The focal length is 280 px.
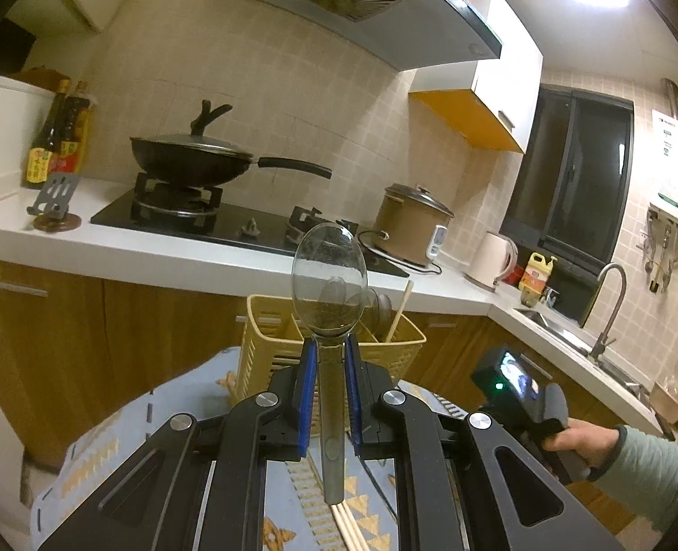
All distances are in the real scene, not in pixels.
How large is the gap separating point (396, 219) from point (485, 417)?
886mm

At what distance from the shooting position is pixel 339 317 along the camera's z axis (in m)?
0.124

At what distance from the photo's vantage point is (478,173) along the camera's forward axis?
1274 millimetres

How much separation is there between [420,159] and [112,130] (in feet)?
4.141

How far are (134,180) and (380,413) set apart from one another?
37.97 inches

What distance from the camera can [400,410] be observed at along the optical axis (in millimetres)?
71

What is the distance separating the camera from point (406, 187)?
2.978 ft

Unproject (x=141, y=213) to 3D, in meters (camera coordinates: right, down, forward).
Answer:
(-0.375, -0.119, 0.426)

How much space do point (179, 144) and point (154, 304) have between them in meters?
0.296

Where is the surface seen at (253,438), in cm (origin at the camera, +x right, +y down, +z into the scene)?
(-2.2, 4.2, 6.1)

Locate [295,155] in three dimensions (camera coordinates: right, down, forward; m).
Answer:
(-0.155, -0.429, 0.924)

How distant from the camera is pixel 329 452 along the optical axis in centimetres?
10.8

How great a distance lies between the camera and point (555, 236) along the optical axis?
116.9 cm

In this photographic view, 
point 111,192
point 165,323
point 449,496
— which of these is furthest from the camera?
point 111,192

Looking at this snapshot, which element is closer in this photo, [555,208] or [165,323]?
[165,323]

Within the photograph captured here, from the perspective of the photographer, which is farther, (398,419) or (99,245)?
(99,245)

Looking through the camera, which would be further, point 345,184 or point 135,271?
point 345,184

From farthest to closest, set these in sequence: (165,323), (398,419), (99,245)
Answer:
(165,323), (99,245), (398,419)

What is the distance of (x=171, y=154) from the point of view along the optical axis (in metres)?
0.425

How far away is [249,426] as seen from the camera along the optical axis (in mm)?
65

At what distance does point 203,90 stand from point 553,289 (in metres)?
1.756

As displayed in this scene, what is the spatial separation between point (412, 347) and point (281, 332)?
0.450 ft

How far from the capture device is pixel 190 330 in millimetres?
394
